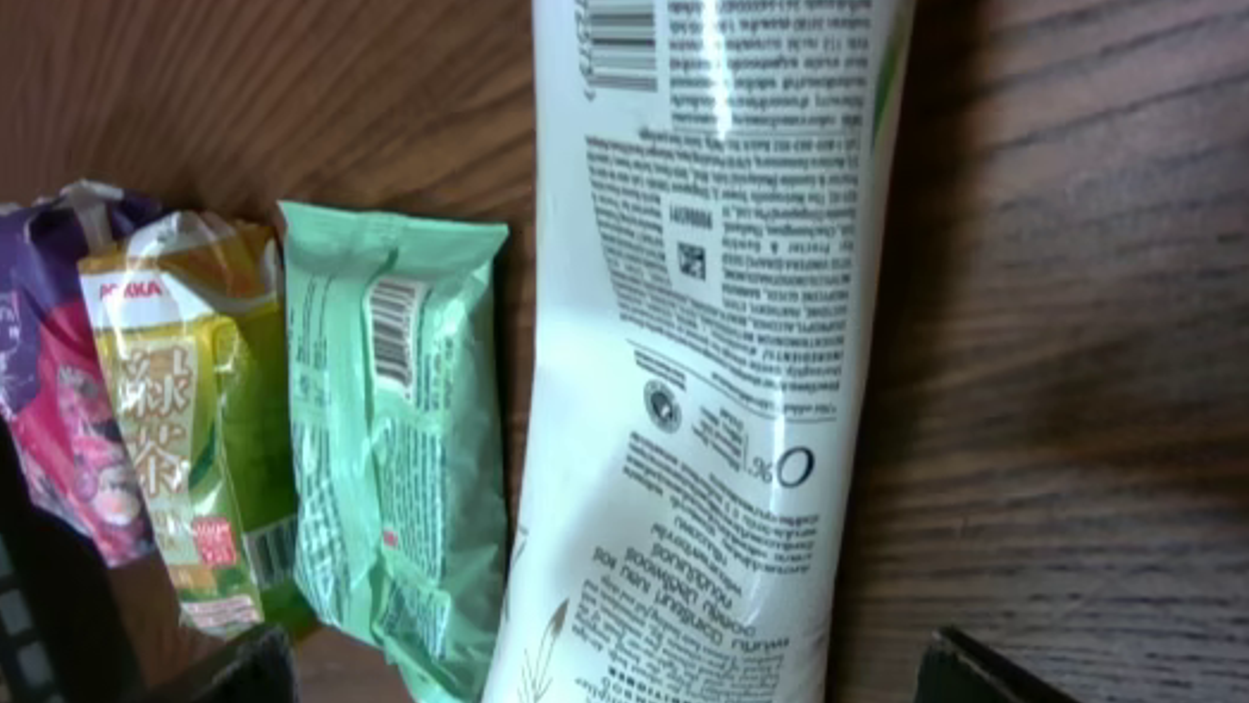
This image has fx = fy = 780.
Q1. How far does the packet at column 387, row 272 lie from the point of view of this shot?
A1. 7.2in.

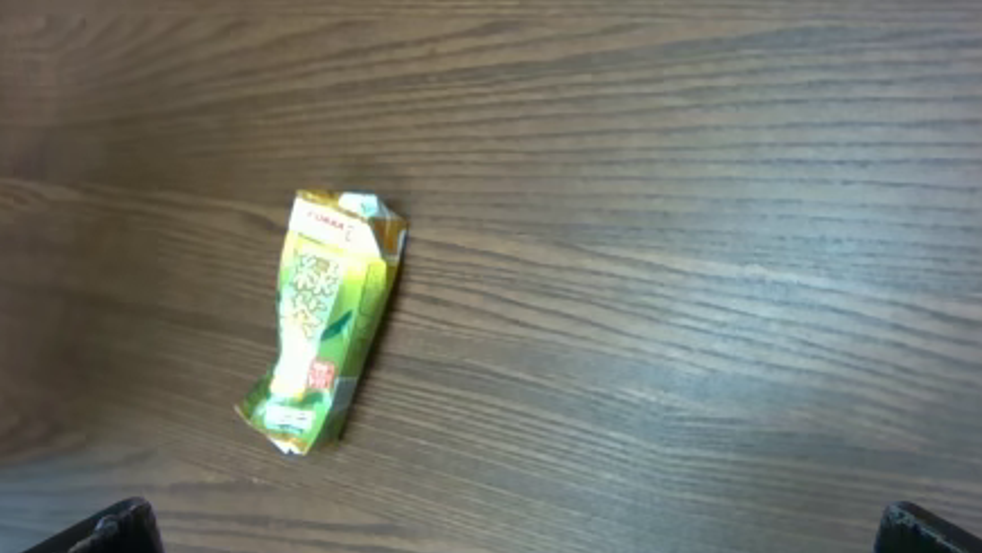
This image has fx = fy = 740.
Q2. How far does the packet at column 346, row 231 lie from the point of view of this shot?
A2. 15.2in.

